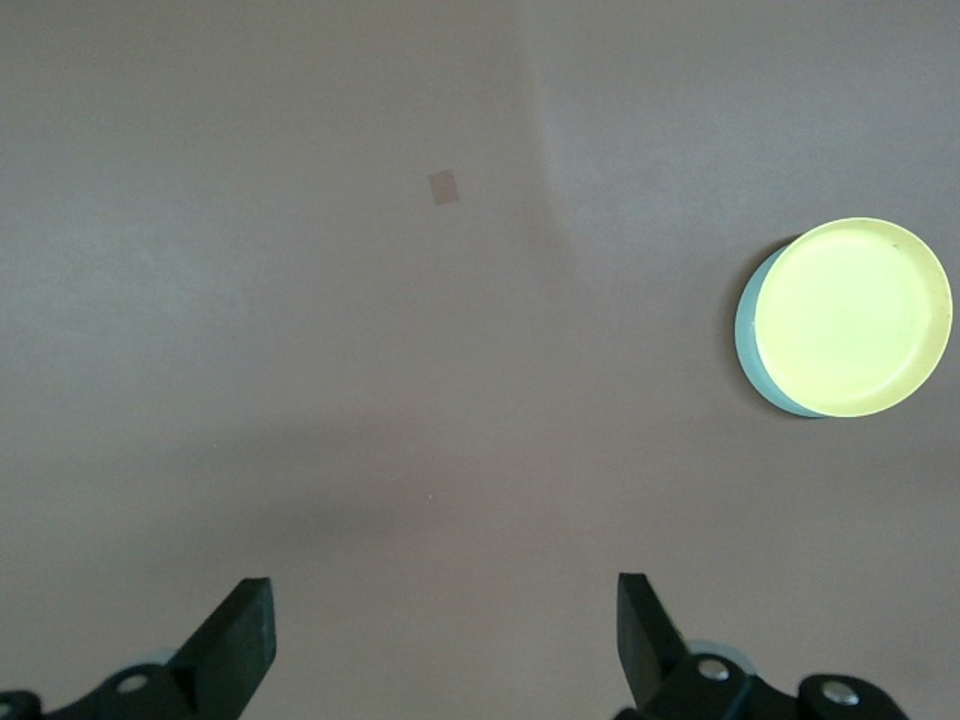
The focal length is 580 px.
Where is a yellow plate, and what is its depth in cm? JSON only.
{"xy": [855, 306], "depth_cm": 55.6}
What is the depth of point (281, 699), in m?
0.62
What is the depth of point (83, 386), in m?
0.58
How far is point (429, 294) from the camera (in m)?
0.57
